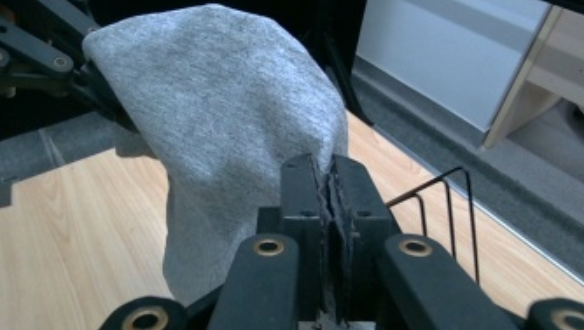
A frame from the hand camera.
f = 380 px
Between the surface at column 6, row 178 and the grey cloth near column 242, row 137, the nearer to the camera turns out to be the grey cloth near column 242, row 137.
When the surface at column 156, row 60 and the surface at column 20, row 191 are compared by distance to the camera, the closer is the surface at column 156, row 60.
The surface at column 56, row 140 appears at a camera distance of 147.1cm.
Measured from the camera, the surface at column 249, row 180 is 12.9cm away.
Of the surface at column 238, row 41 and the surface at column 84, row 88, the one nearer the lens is the surface at column 238, row 41.
